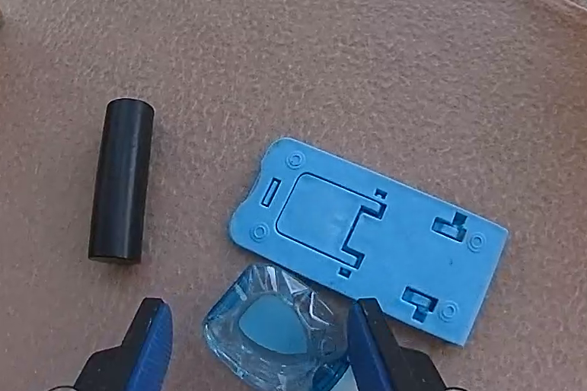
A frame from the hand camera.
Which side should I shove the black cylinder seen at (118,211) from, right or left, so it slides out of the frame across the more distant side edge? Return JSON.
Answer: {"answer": "left"}
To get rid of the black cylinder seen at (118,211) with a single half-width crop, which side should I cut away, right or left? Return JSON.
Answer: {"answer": "left"}
